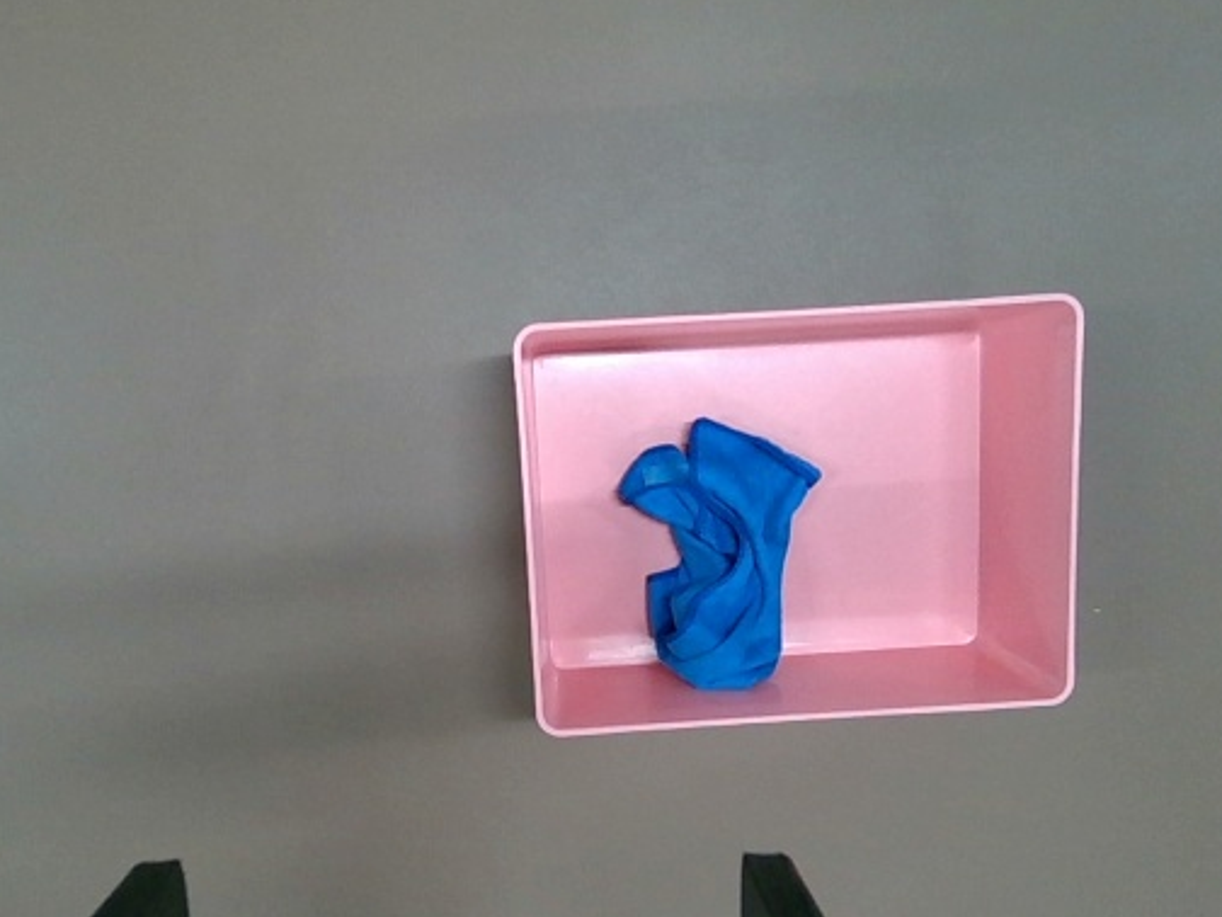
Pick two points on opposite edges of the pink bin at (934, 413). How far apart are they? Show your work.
True size ≈ 33.3 cm
Edges: (527, 531), (1074, 498)
Size in pixels = sqrt((1074 - 527)^2 + (531 - 498)^2) = 548 px
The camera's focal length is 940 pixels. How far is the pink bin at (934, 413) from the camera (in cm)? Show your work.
Distance from the camera = focal length * true size / size in pixels = 940 * 33.3 / 548 = 57.1 cm
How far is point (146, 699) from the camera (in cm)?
65.5
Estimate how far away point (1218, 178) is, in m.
0.600
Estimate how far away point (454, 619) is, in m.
0.646
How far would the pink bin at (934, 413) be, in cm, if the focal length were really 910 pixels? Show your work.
Distance from the camera = focal length * true size / size in pixels = 910 * 33.3 / 548 = 55.3 cm
